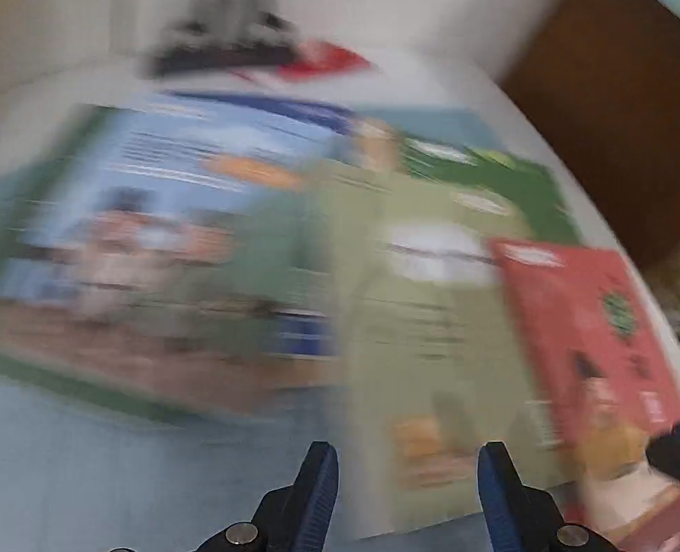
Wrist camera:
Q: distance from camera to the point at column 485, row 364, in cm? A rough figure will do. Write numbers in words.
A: twenty-three centimetres
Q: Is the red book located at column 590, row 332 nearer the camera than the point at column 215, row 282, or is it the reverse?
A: the point at column 215, row 282
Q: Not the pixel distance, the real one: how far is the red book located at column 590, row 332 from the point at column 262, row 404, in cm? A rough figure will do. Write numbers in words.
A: twenty-three centimetres
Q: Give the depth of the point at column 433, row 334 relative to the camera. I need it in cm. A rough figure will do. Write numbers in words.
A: twenty-three centimetres
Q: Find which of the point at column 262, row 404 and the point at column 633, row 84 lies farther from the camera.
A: the point at column 633, row 84
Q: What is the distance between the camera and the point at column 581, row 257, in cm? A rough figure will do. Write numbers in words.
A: thirty-one centimetres
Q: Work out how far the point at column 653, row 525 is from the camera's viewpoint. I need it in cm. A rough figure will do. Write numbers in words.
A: twenty centimetres
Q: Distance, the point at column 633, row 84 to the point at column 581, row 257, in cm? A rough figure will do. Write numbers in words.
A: twenty-nine centimetres
